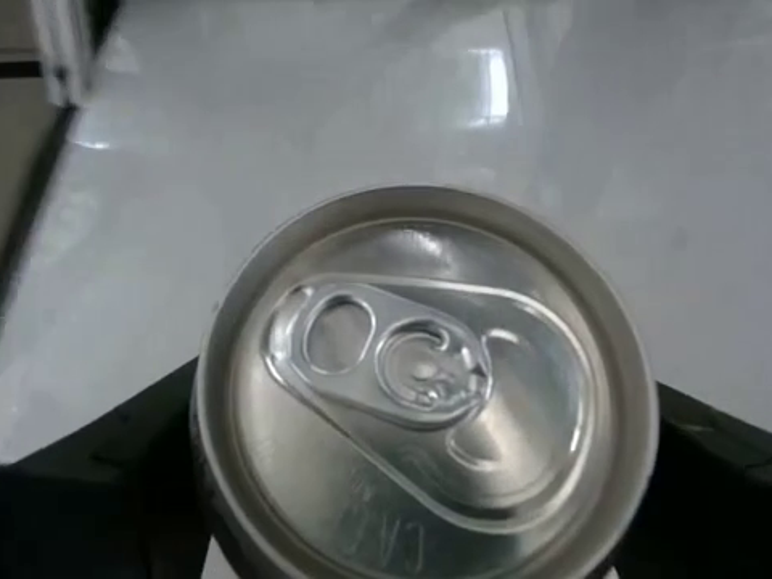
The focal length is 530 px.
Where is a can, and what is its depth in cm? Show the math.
Pixel: (425, 417)
Endpoints: (197, 381), (652, 381)
Size in pixels = 652 - 197 = 455 px
Actual size: about 6.0 cm
Distance from the camera = focal length * actual size / size in pixels = 530 * 6.0 / 455 = 7.0 cm
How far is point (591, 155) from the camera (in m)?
0.263
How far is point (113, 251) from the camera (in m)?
0.260
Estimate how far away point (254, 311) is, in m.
0.076
